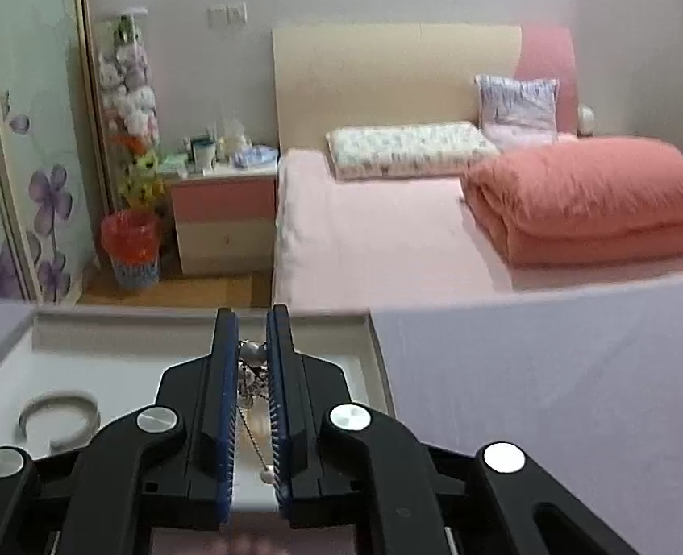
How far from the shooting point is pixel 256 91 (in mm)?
2131

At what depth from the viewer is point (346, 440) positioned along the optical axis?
0.080 m

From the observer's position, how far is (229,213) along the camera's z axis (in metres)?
2.009

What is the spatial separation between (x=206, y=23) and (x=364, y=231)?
130.3 centimetres

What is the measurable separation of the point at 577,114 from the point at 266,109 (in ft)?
5.085

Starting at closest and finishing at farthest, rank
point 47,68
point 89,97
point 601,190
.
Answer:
1. point 601,190
2. point 47,68
3. point 89,97

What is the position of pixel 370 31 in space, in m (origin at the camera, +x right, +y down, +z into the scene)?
(0.159, -1.076, 2.014)

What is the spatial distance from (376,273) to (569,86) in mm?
1663

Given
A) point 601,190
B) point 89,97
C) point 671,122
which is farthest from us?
point 671,122

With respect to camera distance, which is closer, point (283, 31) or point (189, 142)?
point (283, 31)

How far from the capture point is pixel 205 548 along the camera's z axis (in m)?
0.255

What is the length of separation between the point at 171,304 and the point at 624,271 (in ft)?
5.308

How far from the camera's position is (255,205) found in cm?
200.3

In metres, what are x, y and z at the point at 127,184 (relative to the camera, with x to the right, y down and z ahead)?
(-0.953, -0.401, 2.047)

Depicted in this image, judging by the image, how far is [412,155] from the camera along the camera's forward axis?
182.9 cm

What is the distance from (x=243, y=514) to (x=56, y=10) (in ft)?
7.031

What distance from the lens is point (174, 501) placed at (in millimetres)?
68

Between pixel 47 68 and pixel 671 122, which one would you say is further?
pixel 671 122

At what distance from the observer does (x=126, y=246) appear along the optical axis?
6.269 feet

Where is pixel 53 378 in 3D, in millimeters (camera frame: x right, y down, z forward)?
(-249, 100, 384)

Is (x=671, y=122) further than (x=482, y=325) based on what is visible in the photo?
Yes

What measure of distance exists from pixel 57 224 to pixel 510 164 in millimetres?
1662

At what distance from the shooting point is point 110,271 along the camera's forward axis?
2.142 m
